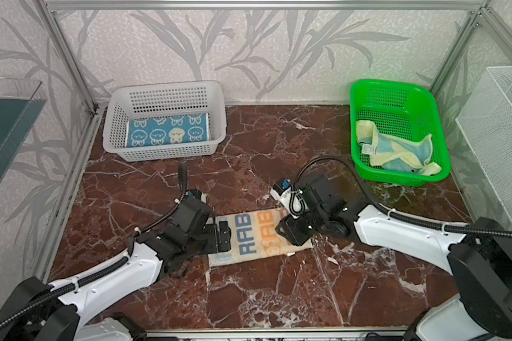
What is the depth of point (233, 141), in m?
1.144
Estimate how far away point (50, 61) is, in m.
1.038
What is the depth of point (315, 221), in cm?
74.4
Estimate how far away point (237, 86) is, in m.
1.223
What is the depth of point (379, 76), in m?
1.211
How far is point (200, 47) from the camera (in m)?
1.110
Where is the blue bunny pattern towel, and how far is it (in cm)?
(177, 129), 114.6 cm
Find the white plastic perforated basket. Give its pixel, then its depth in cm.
(187, 119), 117.1 cm
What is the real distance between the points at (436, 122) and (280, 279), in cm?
66.1
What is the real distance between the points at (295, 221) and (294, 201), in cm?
4.5
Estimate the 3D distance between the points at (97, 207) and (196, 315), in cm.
41.0
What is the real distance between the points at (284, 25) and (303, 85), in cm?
25.0
